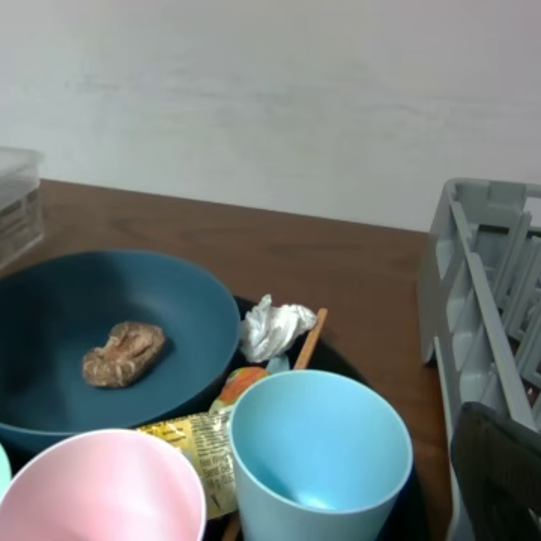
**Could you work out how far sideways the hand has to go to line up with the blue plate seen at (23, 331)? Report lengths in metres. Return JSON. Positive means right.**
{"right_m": -0.144}

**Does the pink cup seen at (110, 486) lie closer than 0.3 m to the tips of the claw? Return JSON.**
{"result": true}

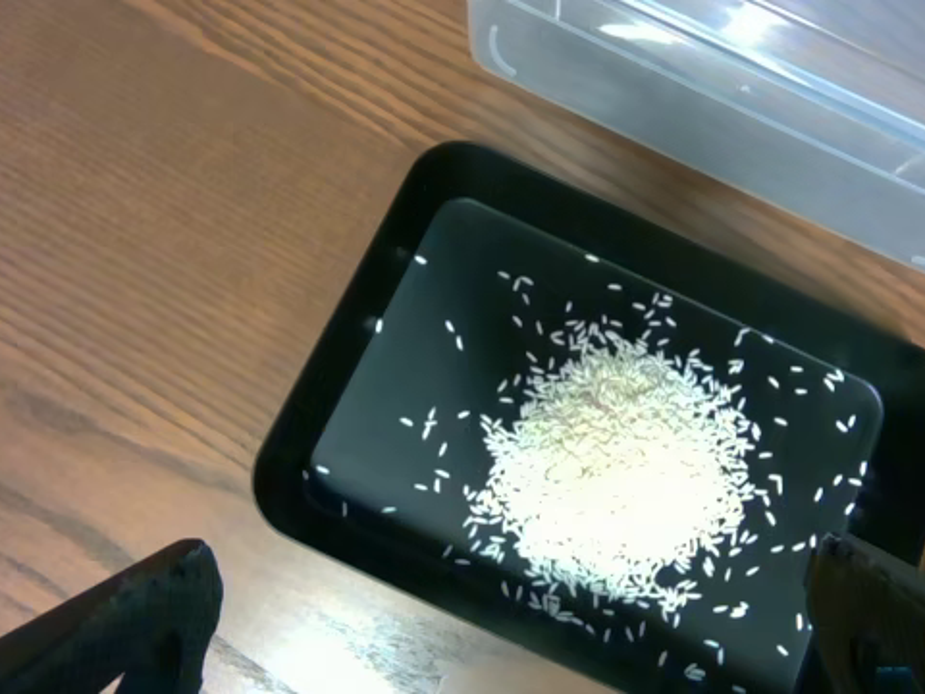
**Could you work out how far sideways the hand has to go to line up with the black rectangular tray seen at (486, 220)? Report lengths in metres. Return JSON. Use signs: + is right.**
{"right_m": -0.015}

